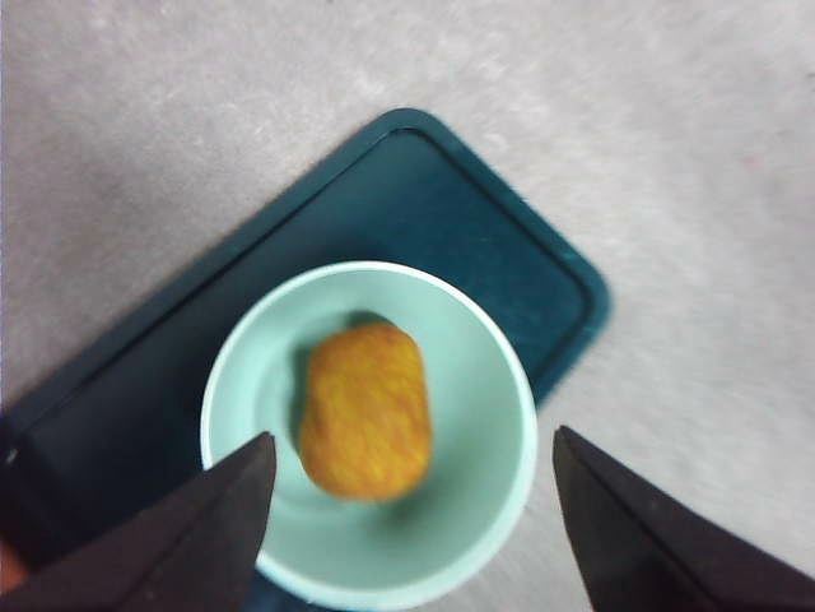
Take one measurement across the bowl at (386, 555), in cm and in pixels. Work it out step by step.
Actual size ~ 12.6 cm
Edge pixels: (291, 279), (452, 587)
Apparent size = sqrt((452 - 291)**2 + (587 - 279)**2) = 348 px
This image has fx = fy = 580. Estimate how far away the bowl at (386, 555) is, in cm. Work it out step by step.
Depth = focal length * actual size / apparent size = 580 * 12.6 / 348 = 21.0 cm
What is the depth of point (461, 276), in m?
0.30
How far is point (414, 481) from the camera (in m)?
0.23
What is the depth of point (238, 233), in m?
0.28
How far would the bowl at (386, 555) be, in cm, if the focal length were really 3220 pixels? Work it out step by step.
Depth = focal length * actual size / apparent size = 3220 * 12.6 / 348 = 116.6 cm
